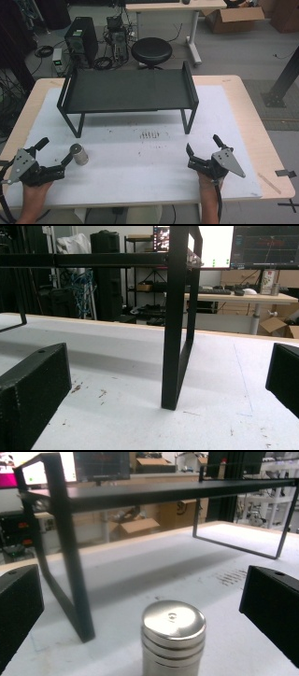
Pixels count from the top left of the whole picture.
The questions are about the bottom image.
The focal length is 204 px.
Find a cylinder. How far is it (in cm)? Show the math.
Pixel: (174, 639)
Edge pixels: (141, 637), (205, 637)
Size in the image = 205 - 141 = 64 px
Actual size: about 3.9 cm
Depth = focal length * actual size / size in the image = 204 * 3.9 / 64 = 12.4 cm
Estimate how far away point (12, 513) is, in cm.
252.6
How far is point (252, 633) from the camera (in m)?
0.22
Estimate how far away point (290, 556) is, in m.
0.41
